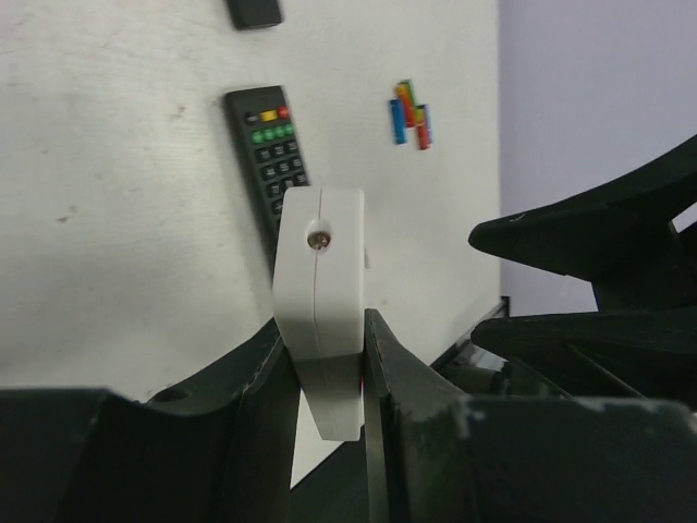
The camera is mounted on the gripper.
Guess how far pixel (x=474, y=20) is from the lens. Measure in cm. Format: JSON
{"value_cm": 60.4}
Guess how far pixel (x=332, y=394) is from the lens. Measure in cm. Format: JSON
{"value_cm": 13.7}
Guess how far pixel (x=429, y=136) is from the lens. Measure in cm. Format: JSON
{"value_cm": 47.5}
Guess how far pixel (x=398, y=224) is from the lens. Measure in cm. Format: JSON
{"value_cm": 43.9}
